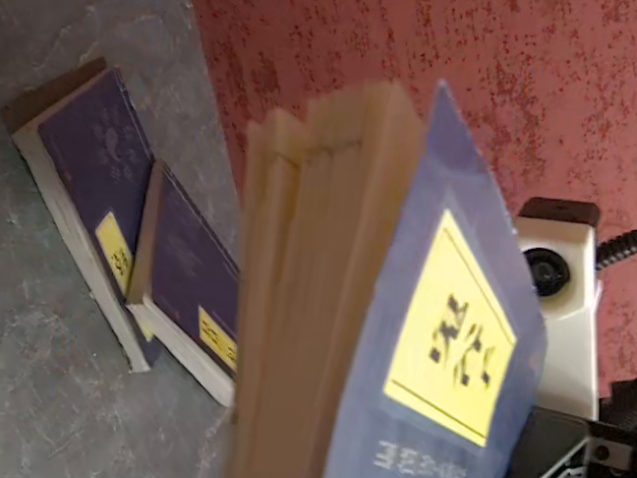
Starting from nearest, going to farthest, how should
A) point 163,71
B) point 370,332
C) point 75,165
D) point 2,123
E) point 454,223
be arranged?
1. point 370,332
2. point 454,223
3. point 2,123
4. point 75,165
5. point 163,71

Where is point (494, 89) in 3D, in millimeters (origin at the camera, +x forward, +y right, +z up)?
(694, 176, 137)

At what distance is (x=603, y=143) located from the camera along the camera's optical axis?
26.65 inches

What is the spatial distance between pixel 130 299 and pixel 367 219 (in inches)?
16.29

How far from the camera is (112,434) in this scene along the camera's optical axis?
464 millimetres

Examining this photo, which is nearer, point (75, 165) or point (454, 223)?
point (454, 223)

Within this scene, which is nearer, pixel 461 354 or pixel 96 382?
pixel 461 354

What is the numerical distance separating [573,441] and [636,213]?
0.498 metres

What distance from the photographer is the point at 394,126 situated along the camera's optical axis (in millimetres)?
97

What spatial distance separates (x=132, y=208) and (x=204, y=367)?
0.139 m

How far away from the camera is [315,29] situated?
0.734 metres

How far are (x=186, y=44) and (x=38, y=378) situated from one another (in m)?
0.362

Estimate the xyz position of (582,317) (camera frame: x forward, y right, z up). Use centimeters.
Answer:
(26.0, 10.2, -2.9)

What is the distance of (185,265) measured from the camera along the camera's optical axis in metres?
0.552

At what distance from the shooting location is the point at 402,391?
0.109 m

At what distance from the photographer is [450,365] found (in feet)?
0.427

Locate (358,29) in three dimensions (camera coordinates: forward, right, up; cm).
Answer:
(71.9, 4.0, 20.2)

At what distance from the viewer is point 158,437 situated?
0.514 metres

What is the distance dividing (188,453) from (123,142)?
24.7cm

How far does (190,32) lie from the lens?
2.190 ft

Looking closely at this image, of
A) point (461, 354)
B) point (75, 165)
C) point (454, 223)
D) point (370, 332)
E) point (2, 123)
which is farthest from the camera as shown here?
point (75, 165)

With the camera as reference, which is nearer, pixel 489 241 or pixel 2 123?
pixel 489 241

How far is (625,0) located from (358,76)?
0.852 ft
